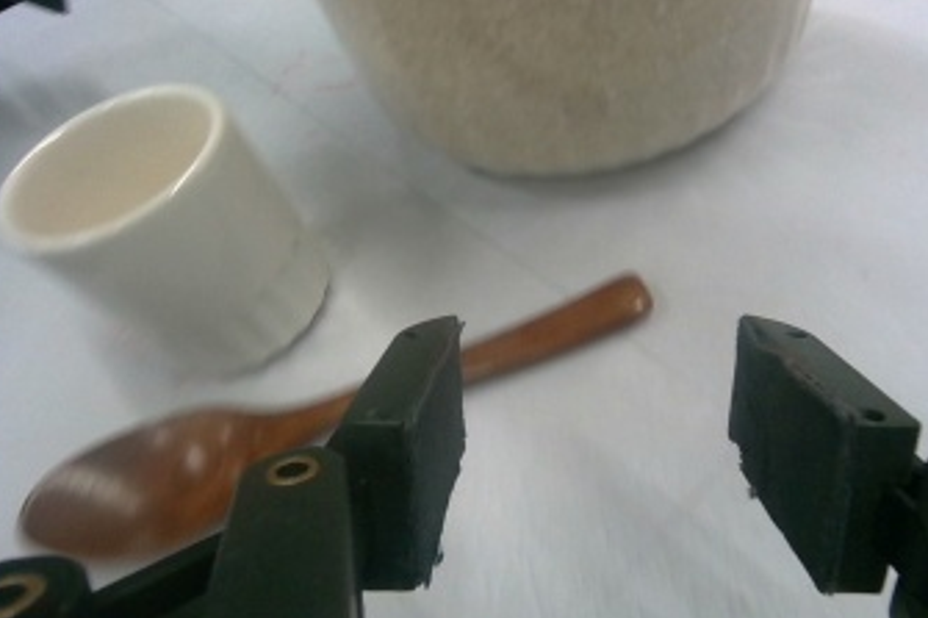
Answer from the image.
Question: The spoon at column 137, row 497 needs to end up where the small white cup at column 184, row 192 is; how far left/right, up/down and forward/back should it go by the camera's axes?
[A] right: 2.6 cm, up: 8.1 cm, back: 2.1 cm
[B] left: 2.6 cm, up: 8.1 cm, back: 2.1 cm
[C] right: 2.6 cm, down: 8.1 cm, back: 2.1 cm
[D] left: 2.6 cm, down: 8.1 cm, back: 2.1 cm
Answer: [A]

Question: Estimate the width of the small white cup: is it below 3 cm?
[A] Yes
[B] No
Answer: [B]

